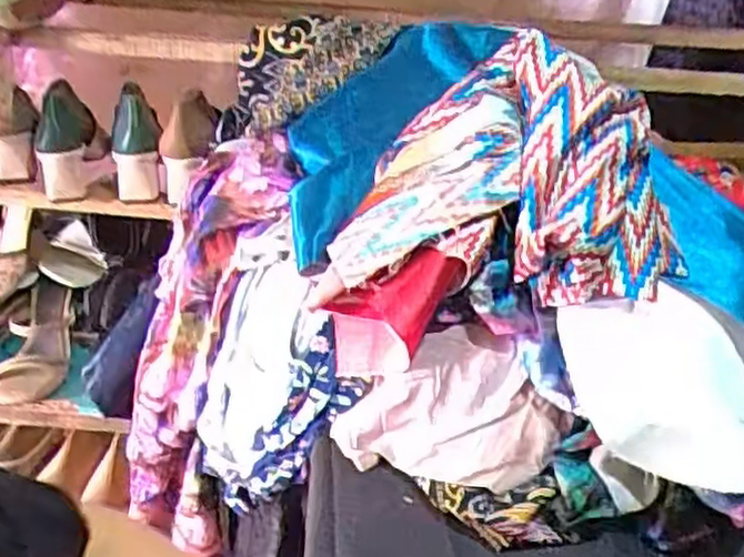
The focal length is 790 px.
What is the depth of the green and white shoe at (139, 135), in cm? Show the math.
Edges: (136, 84), (136, 202)
Actual span parallel to the image plane ≈ 15.1 cm
Apparent span = 202 - 84 = 118 px
Distance = focal length · actual span / apparent span = 790 · 15.1 / 118 = 101.1 cm
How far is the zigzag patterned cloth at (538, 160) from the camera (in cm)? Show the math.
Edges: (327, 251), (679, 251)
Actual span parallel to the image plane ≈ 28.6 cm
Apparent span = 679 - 327 = 352 px
Distance = focal length · actual span / apparent span = 790 · 28.6 / 352 = 64.2 cm
